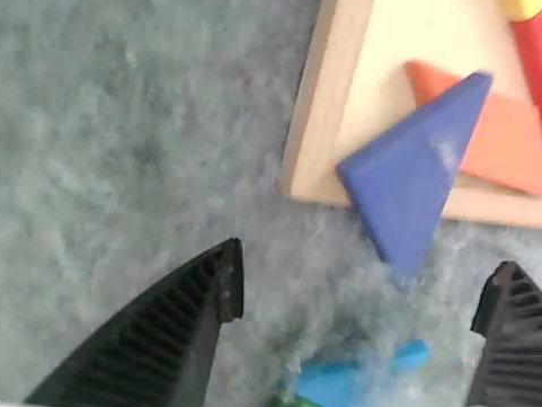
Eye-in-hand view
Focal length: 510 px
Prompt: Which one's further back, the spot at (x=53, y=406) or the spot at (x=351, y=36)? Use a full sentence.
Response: In this photo, of the spot at (x=53, y=406) and the spot at (x=351, y=36), the more distant one is the spot at (x=351, y=36).

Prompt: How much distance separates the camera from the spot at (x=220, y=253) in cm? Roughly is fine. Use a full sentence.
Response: Along the camera's viewing axis, the spot at (x=220, y=253) is 12 centimetres out.

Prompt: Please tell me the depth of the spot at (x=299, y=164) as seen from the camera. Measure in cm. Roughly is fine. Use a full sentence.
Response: The camera sees the spot at (x=299, y=164) at a depth of 13 centimetres.

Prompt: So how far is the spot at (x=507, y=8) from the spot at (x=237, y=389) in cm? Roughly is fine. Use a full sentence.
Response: Between the spot at (x=507, y=8) and the spot at (x=237, y=389), the distance is 14 centimetres.

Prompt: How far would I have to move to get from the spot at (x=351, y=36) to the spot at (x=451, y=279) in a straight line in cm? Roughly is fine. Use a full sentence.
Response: distance from the spot at (x=351, y=36) to the spot at (x=451, y=279) is roughly 10 centimetres

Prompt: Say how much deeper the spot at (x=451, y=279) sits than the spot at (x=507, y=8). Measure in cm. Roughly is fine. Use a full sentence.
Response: Relative to the camera, the spot at (x=451, y=279) is deeper than the spot at (x=507, y=8) by 3 centimetres.

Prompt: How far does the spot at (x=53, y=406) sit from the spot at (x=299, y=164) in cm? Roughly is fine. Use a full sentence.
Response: Taking depth into account, the spot at (x=299, y=164) and the spot at (x=53, y=406) are 8 centimetres apart.

